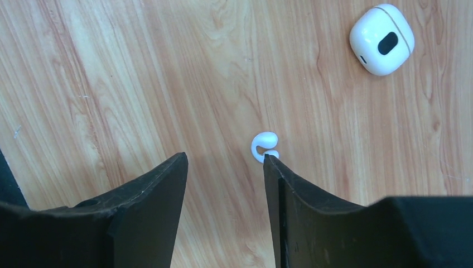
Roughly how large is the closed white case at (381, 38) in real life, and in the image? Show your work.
Real size ≈ 5.1 cm
Edges: (362, 16), (403, 62)
Size in the image = √((403 − 362)² + (62 − 16)²) = 62 px
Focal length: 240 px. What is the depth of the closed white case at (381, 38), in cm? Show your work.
Depth = focal length × real size ÷ size in the image = 240 × 5.1 ÷ 62 = 19.7 cm
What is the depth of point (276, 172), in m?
0.113
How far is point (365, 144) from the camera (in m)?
0.229
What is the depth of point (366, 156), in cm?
23.2
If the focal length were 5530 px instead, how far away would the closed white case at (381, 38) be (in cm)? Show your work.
Depth = focal length × real size ÷ size in the image = 5530 × 5.1 ÷ 62 = 454.9 cm
